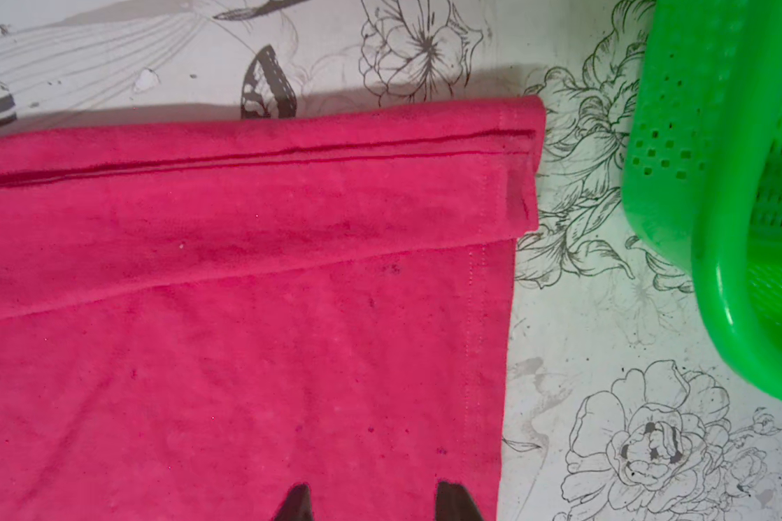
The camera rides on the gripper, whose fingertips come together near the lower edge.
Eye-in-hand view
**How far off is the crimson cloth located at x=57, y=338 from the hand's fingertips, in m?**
approx. 0.181 meters

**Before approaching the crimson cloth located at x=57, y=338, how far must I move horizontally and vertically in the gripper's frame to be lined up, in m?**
0.143 meters to the left and 0.038 meters down

